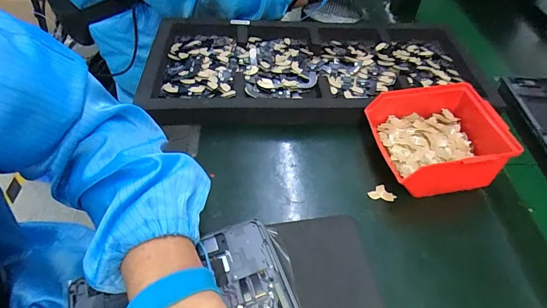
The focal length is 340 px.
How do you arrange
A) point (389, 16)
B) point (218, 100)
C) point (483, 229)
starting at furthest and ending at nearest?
1. point (389, 16)
2. point (218, 100)
3. point (483, 229)

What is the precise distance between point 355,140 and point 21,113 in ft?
1.057

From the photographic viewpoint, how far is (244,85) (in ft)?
1.587

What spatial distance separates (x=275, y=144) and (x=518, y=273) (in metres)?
0.294

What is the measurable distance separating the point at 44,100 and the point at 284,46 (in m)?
0.375

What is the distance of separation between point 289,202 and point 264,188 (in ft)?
0.106

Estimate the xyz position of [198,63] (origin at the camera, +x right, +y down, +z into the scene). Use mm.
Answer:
(-108, -131, 511)

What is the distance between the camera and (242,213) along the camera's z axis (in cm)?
36.6

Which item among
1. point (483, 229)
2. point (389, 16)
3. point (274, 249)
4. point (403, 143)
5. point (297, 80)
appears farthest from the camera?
point (389, 16)

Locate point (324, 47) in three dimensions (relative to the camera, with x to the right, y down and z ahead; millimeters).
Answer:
(84, -172, 552)

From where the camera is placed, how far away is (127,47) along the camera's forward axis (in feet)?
2.464

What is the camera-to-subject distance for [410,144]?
1.316 feet

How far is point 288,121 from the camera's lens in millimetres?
434

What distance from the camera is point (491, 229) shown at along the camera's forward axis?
354mm

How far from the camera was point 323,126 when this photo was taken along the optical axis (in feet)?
1.404

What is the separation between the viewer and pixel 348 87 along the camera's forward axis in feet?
1.633

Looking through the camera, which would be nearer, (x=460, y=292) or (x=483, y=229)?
(x=460, y=292)

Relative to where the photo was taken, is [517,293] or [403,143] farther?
[403,143]

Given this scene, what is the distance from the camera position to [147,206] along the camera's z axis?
0.245 m

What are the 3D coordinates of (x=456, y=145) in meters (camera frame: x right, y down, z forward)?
(0.222, -0.010, 0.401)

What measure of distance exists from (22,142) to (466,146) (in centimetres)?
44.3

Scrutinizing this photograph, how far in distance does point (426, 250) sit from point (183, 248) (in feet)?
0.805

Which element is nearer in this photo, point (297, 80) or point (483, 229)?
point (483, 229)
